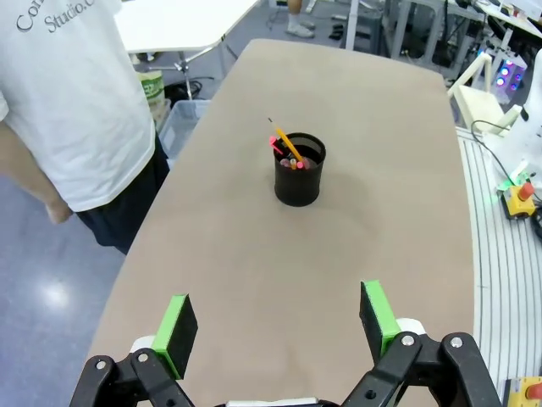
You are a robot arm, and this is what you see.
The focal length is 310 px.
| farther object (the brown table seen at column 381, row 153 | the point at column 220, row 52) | the point at column 220, row 52 |
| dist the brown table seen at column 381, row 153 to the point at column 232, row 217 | 33.0 cm |
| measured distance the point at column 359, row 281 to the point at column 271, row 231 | 16.6 cm |
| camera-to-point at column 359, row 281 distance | 46.2 cm |
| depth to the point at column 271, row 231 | 51.3 cm |
